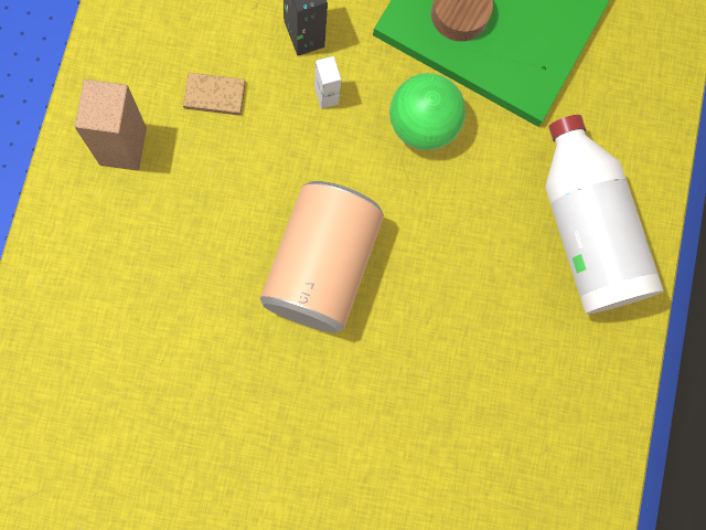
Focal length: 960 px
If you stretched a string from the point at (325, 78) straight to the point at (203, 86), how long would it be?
12.0 centimetres
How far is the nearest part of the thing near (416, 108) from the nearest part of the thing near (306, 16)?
8.2 centimetres
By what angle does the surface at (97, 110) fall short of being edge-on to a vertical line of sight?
90°
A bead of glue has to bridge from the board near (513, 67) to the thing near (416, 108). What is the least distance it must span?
2.3 centimetres
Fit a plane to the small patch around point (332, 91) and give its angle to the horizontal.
90°
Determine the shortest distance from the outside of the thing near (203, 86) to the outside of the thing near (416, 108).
13.3 centimetres
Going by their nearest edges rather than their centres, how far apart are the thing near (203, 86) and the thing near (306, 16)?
5.4 centimetres
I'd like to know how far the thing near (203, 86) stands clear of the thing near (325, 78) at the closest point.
6.3 centimetres
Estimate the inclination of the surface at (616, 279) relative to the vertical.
68°
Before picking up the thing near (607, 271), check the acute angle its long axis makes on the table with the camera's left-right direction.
75°
